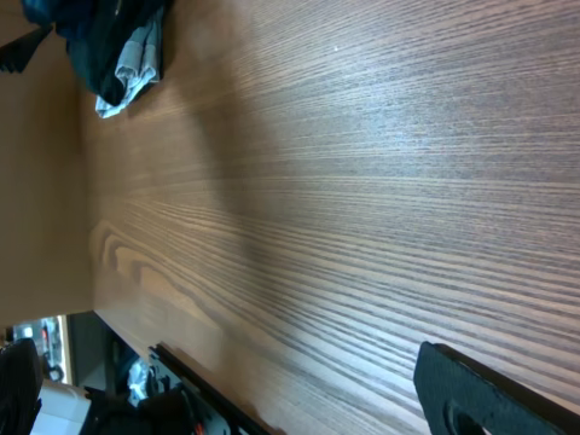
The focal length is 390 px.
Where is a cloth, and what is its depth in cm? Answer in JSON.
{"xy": [137, 71], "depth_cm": 50.2}
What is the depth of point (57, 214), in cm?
90.3
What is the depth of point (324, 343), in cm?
33.4
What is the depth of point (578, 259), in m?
0.189
